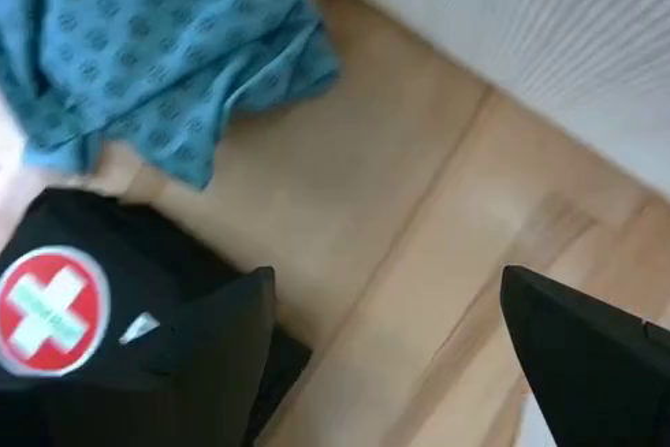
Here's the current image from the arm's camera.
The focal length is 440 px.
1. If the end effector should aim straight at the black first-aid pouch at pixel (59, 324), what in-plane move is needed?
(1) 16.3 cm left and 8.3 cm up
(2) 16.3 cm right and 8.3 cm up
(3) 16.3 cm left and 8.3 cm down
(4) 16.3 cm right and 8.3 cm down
3
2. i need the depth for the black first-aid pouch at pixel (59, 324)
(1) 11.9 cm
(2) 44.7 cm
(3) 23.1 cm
3
